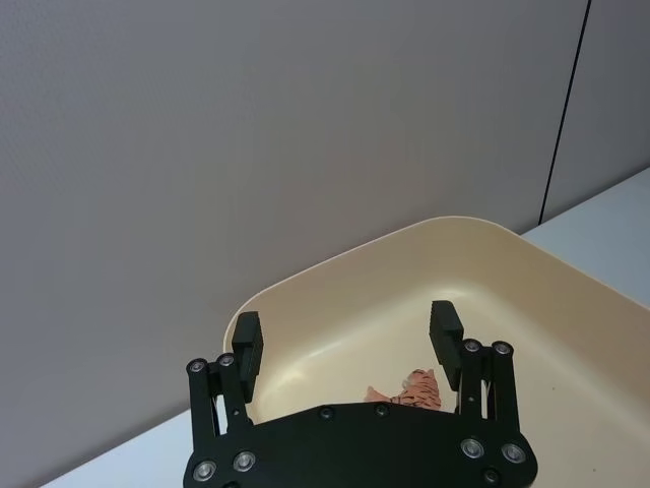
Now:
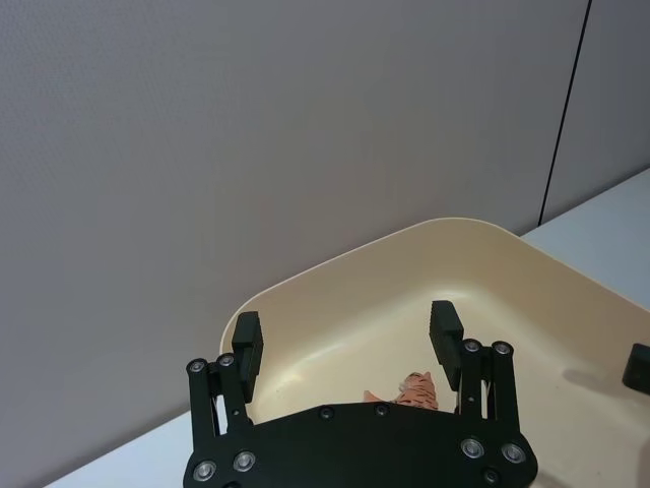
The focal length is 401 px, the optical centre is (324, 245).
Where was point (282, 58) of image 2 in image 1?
[283, 55]
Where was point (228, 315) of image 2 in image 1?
[229, 315]
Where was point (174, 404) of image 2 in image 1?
[174, 402]
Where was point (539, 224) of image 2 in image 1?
[540, 222]
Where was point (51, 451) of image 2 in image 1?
[52, 450]
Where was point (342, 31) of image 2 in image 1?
[343, 28]
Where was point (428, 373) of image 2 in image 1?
[431, 370]
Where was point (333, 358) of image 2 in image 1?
[334, 356]
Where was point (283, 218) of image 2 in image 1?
[284, 215]
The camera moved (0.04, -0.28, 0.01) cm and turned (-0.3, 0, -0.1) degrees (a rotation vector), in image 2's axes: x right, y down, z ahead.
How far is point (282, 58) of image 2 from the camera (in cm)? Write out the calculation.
Same point in image 1: (283, 55)
Lens distortion: small
Corrected for the turn = (283, 55) rotated by (0.3, 0, 0.1) degrees = (283, 52)
Parallax in y = 52 - 58 = -6 px, too small to triangulate
Depth ≈ 20.6 cm
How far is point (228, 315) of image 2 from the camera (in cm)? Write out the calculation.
Same point in image 1: (229, 315)
Lens distortion: small
Corrected for the turn = (229, 315) rotated by (0.3, 0, 0.1) degrees = (229, 313)
Parallax in y = 313 - 315 = -2 px, too small to triangulate
Depth ≈ 28.7 cm
